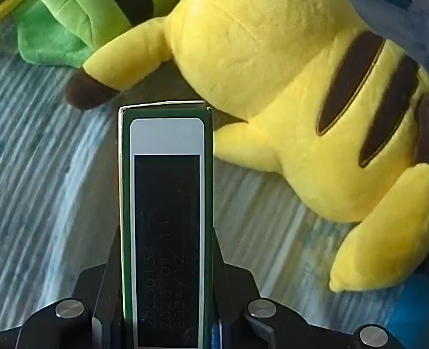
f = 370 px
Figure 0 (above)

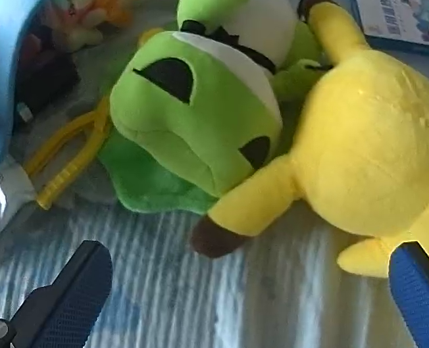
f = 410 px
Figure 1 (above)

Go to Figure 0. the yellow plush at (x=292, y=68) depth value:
0.206 m
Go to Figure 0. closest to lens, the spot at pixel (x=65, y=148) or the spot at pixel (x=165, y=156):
the spot at pixel (x=165, y=156)
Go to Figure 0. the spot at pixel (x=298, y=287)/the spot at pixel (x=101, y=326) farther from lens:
the spot at pixel (x=298, y=287)
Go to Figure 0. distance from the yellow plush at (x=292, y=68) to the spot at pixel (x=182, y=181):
0.149 m
